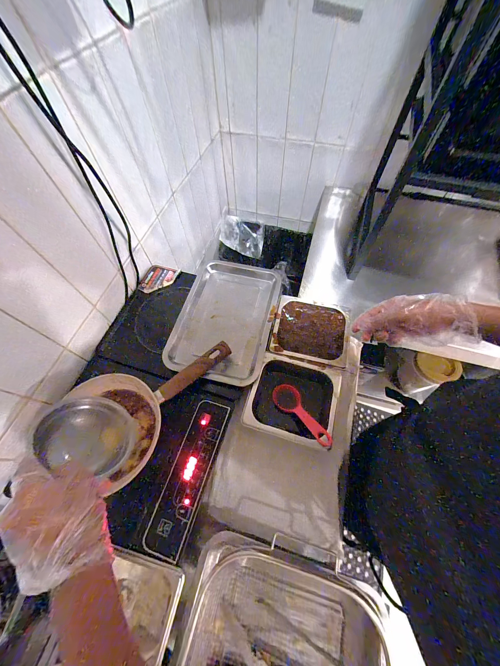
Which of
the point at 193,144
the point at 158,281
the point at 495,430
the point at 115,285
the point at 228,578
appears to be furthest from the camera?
the point at 193,144

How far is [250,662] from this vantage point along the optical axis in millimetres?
366

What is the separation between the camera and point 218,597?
0.395 meters

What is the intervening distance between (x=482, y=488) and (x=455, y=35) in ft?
2.878

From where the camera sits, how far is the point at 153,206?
2.080ft

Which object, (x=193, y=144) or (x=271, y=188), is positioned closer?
(x=193, y=144)

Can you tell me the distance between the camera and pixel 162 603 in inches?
15.42

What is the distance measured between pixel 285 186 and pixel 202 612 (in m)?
1.260

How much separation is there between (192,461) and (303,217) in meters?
1.068

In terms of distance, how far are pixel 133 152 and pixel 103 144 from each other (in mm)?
82

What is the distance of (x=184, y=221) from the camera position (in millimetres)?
822

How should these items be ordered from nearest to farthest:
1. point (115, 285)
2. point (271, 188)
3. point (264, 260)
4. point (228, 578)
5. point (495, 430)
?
1. point (495, 430)
2. point (228, 578)
3. point (115, 285)
4. point (271, 188)
5. point (264, 260)

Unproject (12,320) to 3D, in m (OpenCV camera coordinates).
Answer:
(-0.371, -0.019, 0.378)

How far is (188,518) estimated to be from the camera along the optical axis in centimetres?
41.2

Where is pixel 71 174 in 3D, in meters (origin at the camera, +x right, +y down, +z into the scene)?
(-0.303, -0.269, 0.410)

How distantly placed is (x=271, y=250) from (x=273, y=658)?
1.232m

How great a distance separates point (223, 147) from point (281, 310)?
75.3 centimetres

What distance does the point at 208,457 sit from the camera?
45.7 centimetres

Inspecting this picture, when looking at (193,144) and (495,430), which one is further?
(193,144)

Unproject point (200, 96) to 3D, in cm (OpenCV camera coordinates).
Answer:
(-14.4, -69.1, 70.7)

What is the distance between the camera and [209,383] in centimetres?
49.3

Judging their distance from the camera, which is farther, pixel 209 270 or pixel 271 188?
pixel 271 188

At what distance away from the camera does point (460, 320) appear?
37.6cm
